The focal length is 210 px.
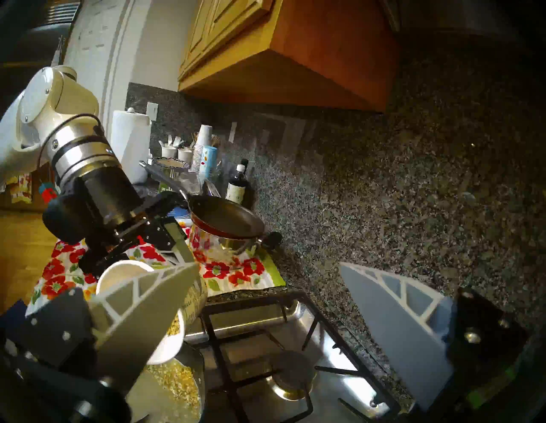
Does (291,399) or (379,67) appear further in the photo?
(379,67)

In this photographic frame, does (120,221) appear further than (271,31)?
No

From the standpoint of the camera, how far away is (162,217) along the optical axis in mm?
211

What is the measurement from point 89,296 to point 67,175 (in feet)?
0.944

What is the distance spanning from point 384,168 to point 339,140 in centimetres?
14.5

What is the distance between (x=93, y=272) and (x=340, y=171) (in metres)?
0.495

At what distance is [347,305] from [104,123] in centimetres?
176.2

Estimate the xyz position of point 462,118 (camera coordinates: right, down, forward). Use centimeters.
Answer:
(30.8, -14.6, 27.0)

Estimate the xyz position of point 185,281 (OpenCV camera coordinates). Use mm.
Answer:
(-40, 34, 94)

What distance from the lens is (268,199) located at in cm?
77.6

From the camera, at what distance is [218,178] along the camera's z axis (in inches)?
49.31

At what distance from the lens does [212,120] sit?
1.449 m

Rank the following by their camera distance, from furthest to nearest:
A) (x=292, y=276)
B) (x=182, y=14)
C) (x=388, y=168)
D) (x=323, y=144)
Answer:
(x=182, y=14), (x=292, y=276), (x=323, y=144), (x=388, y=168)

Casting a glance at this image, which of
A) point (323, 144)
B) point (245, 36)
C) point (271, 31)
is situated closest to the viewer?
point (271, 31)

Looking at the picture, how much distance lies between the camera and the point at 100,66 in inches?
45.29

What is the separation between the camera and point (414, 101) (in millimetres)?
340

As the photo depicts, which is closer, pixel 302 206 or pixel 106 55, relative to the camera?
pixel 302 206

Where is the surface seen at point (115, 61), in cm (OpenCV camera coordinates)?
(-101.9, -98.4, 111.5)

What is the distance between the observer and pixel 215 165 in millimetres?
1032

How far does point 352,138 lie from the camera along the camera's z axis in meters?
0.466

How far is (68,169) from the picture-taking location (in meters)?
0.170

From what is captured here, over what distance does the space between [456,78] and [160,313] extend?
0.483 m

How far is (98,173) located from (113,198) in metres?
0.030
